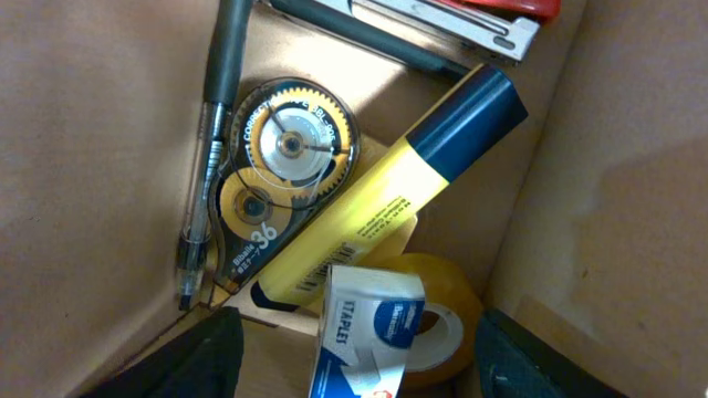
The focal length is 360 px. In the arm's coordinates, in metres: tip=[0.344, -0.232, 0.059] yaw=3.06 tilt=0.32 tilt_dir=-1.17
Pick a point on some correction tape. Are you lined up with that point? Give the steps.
Correction tape: at (277, 166)
Spot straight below the gripper: (360, 304)
Gap right in the picture: about -0.036 m
Gap up in the picture: about 0.038 m
Picture right, in the arm's axes = (cos(yaw), sin(yaw)) = (cos(3.06), sin(3.06)) = (-0.997, 0.082)
Picture up, in the arm's axes = (-sin(yaw), cos(yaw)) = (-0.082, -0.997)
Move = gap right * picture right + gap up * picture up = -0.036 * (-0.997, 0.082) + 0.038 * (-0.082, -0.997) = (0.033, -0.041) m
Goal = tip + move = (0.344, -0.232) + (0.033, -0.041) = (0.377, -0.273) m
Length of the move = sqrt(0.033^2 + (-0.041)^2) = 0.053 m
Lined up (within 0.02 m)? 0.053 >= 0.02, so no
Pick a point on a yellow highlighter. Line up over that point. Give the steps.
Yellow highlighter: at (386, 189)
Spot straight below the gripper: (360, 304)
Gap right in the picture: about 0.006 m
Gap up in the picture: about 0.032 m
Picture right, in the arm's axes = (cos(yaw), sin(yaw)) = (cos(3.06), sin(3.06)) = (-0.997, 0.082)
Picture up, in the arm's axes = (-sin(yaw), cos(yaw)) = (-0.082, -0.997)
Move = gap right * picture right + gap up * picture up = 0.006 * (-0.997, 0.082) + 0.032 * (-0.082, -0.997) = (-0.009, -0.031) m
Goal = tip + move = (0.344, -0.232) + (-0.009, -0.031) = (0.335, -0.263) m
Length of the move = sqrt((-0.009)^2 + (-0.031)^2) = 0.032 m
Lined up before moving (within 0.02 m)? 0.032 >= 0.02, so no
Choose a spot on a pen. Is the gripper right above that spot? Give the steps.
Pen: at (216, 132)
Spot straight below the gripper: (360, 304)
Gap right in the picture: about -0.065 m
Gap up in the picture: about 0.050 m
Picture right, in the arm's axes = (cos(yaw), sin(yaw)) = (cos(3.06), sin(3.06)) = (-0.997, 0.082)
Picture up, in the arm's axes = (-sin(yaw), cos(yaw)) = (-0.082, -0.997)
Move = gap right * picture right + gap up * picture up = -0.065 * (-0.997, 0.082) + 0.050 * (-0.082, -0.997) = (0.061, -0.055) m
Goal = tip + move = (0.344, -0.232) + (0.061, -0.055) = (0.405, -0.287) m
Length of the move = sqrt(0.061^2 + (-0.055)^2) = 0.082 m
Lined up (within 0.02 m)? 0.082 >= 0.02, so no
